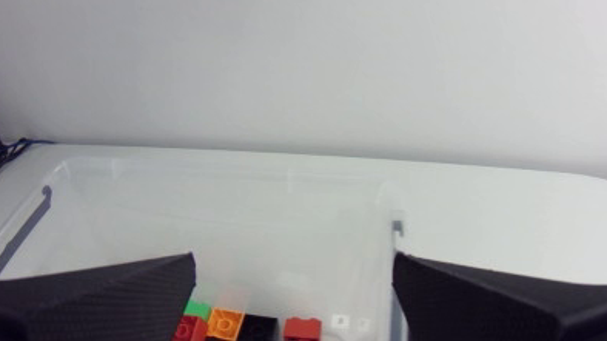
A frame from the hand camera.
In this photo, of the surface at column 430, row 330 and the surface at column 478, row 82, the one closer to the camera is the surface at column 430, row 330.
The surface at column 521, row 266 and the surface at column 79, row 19 are 29.0 inches apart.
The surface at column 83, row 30 lies at roughly 18.7 inches from the camera.
Given the surface at column 521, row 266 and the surface at column 325, row 156, the farther one from the lens is the surface at column 325, row 156.
From the surface at column 430, row 330 to the surface at column 83, row 30 it is 24.7 inches.
The z-distance from the camera to the surface at column 453, row 65 is 16.3 inches.
The distance from the camera to the surface at column 79, row 19 is 18.2 inches.
